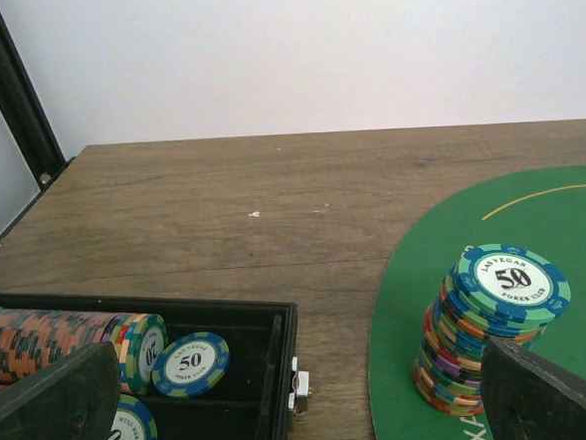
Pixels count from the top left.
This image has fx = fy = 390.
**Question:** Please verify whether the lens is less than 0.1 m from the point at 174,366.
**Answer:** no

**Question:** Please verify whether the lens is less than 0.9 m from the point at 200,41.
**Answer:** yes

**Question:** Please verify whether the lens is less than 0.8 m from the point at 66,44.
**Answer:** yes

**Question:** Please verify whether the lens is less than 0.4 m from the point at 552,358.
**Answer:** yes

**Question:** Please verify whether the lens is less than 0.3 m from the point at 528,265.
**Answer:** yes

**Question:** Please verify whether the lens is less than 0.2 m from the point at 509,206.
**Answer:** no

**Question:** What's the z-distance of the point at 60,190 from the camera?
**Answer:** approximately 0.390 m

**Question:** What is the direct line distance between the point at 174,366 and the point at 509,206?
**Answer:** approximately 0.290 m

